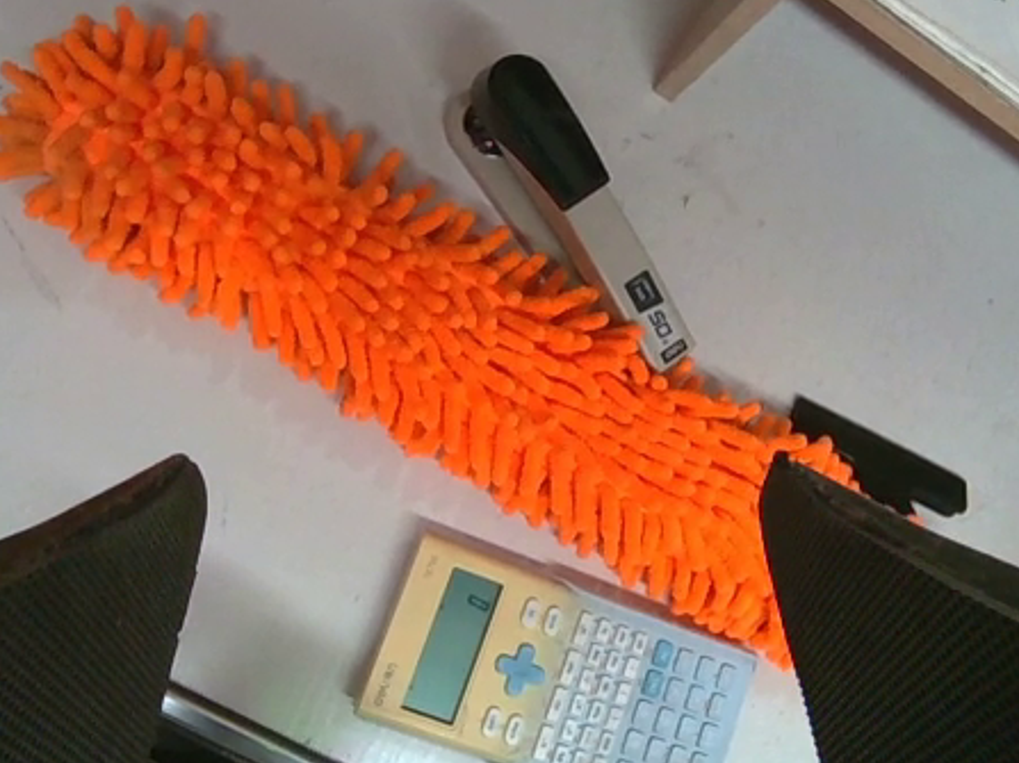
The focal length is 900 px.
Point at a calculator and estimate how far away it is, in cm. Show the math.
Pixel: (507, 661)
Edges: (393, 618), (730, 740)
Size in the image = √((730 − 393)² + (740 − 618)²) = 358 px
Actual size ≈ 15.7 cm
Depth = focal length × actual size / size in the image = 900 × 15.7 / 358 = 39.5 cm
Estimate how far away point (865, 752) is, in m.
0.11
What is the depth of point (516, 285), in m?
0.38
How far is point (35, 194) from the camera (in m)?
0.35
